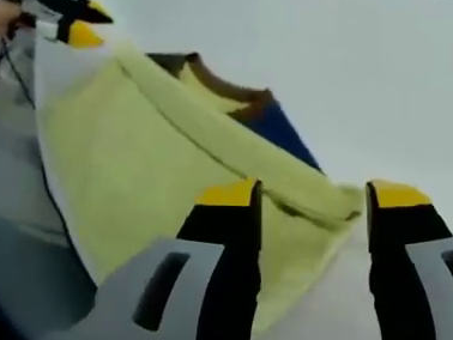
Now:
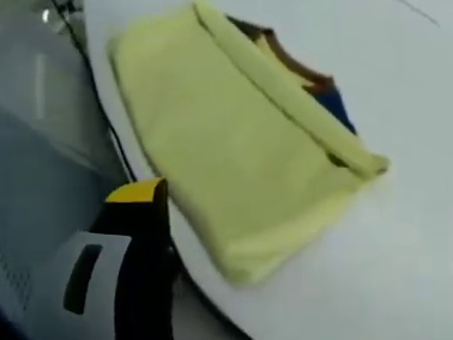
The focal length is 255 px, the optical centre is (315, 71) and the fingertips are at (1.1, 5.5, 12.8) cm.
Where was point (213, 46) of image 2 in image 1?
[135, 93]
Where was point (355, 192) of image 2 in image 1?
[324, 251]
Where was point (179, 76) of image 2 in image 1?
[102, 137]
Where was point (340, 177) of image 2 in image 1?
[299, 232]
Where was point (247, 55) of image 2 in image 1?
[166, 94]
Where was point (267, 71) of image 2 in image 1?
[188, 106]
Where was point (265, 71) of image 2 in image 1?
[185, 107]
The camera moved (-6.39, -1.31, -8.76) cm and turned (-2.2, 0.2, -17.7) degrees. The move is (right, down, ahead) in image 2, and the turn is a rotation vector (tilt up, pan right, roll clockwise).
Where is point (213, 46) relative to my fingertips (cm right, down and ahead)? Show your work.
In image 1: (135, 93)
Lens distortion: too large to triangulate
Depth by eye ≈ 32.1 cm
Right of the camera ≈ -13.5 cm
Down from the camera ≈ -3.4 cm
Offset = (right, down, depth) − fingertips = (-13.5, -3.4, 32.1) − (1.1, 5.5, 12.8) = (-14.6, -8.9, 19.3) cm
Between the fingers? no
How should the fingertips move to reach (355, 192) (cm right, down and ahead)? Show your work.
In image 1: (324, 251)
Lens distortion: too large to triangulate
Depth by eye ≈ 21.7 cm
Right of the camera ≈ 3.8 cm
Down from the camera ≈ 11.2 cm
Offset = (right, down, depth) − fingertips = (3.8, 11.2, 21.7) − (1.1, 5.5, 12.8) = (2.7, 5.7, 8.9) cm
Between the fingers? no
